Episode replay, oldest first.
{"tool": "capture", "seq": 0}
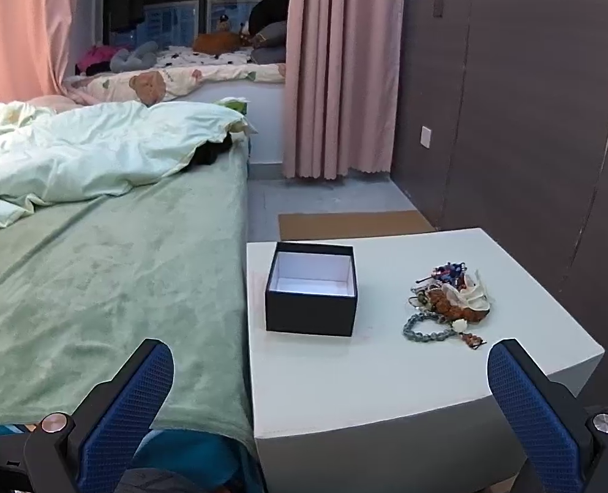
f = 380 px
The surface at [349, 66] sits 169.8cm from the camera.
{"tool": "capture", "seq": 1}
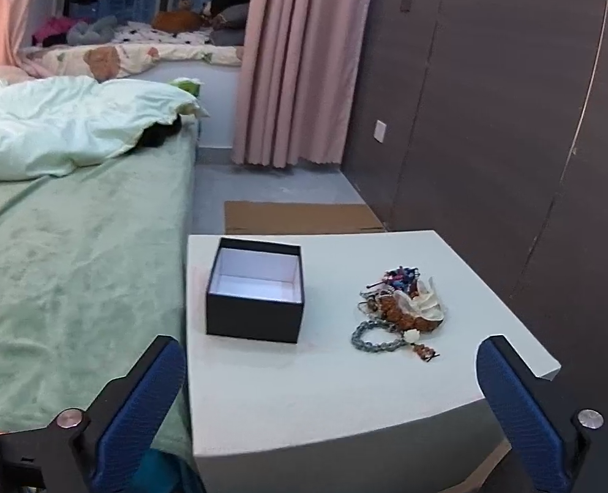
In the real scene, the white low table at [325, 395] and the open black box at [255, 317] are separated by 10.8cm, point to point.
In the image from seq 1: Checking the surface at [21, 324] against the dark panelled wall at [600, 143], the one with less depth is the surface at [21, 324].
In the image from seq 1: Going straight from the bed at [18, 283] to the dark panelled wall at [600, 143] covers 106.5cm.
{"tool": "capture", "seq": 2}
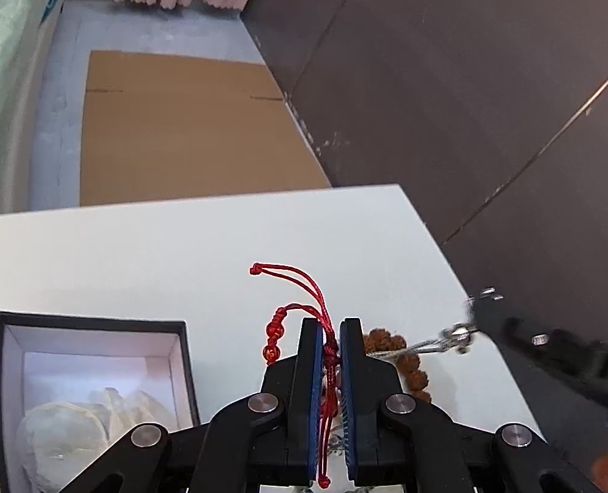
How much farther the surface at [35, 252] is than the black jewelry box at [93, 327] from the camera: 4.8cm.
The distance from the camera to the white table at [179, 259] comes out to 26.7cm.
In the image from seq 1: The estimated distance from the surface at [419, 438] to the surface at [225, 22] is 197.7cm.
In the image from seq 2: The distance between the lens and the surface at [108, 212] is 26.0cm.
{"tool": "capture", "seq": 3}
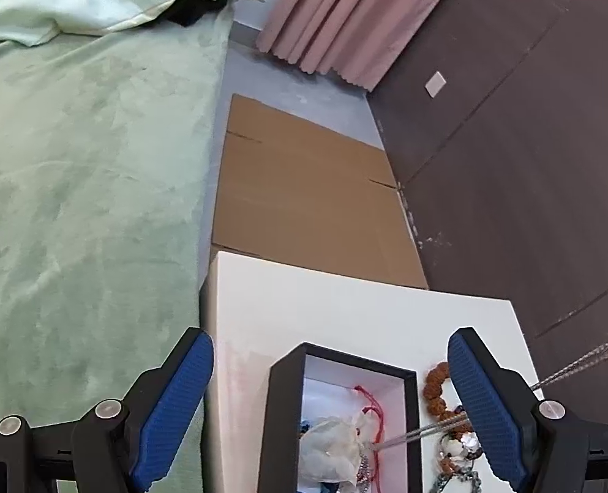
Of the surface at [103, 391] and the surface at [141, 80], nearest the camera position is the surface at [103, 391].
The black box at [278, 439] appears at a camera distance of 22.7cm.
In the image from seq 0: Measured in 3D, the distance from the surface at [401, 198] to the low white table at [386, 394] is 165.7cm.
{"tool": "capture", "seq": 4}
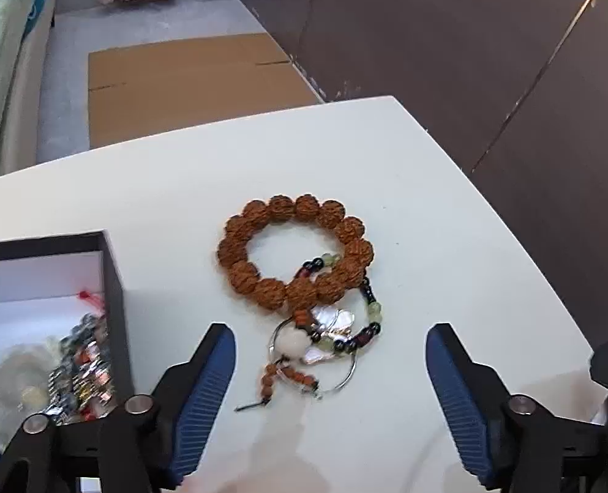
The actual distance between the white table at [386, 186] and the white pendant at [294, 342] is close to 15.6cm.
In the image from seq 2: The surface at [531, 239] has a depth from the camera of 61.1cm.
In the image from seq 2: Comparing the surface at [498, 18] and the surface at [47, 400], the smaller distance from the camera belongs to the surface at [47, 400].
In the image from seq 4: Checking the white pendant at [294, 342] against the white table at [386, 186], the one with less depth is the white pendant.
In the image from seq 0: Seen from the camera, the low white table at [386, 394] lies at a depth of 35.5cm.
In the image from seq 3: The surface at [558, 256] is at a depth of 75.6cm.
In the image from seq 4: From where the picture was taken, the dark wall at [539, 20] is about 45.4cm away.
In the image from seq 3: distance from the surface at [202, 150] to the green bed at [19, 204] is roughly 22.0cm
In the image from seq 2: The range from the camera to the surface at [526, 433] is 6.2cm.
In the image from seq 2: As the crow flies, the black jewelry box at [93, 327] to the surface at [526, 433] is 18.5cm.
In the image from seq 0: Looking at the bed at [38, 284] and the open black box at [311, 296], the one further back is the bed.
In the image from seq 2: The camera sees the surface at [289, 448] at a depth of 6.7cm.
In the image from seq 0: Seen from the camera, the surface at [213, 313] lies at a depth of 46.8cm.
